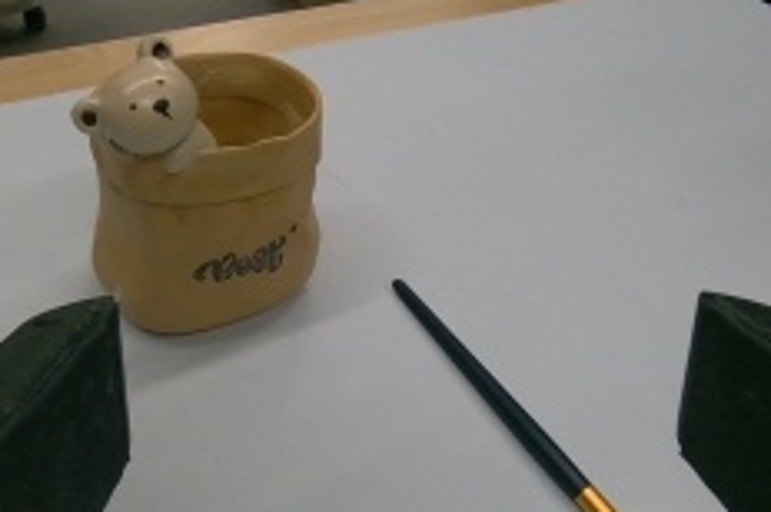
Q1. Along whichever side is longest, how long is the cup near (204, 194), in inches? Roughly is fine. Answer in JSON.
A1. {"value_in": 4}

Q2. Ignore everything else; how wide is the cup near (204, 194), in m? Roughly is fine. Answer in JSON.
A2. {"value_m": 0.07}

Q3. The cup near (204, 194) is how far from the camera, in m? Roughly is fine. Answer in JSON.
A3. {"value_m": 0.23}

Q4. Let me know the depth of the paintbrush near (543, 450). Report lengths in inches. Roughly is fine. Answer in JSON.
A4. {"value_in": 9}

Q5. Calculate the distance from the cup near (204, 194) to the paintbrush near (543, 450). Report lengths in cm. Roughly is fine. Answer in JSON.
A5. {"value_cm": 14}

